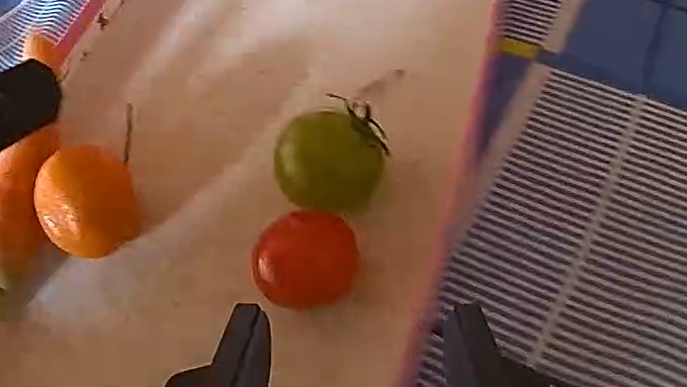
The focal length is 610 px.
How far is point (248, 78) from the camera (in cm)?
24.4
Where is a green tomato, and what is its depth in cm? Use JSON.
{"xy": [330, 160], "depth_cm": 17.4}
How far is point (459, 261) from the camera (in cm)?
17.9
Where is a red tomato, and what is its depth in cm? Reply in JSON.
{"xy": [305, 259], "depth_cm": 16.5}
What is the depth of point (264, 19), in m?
0.264
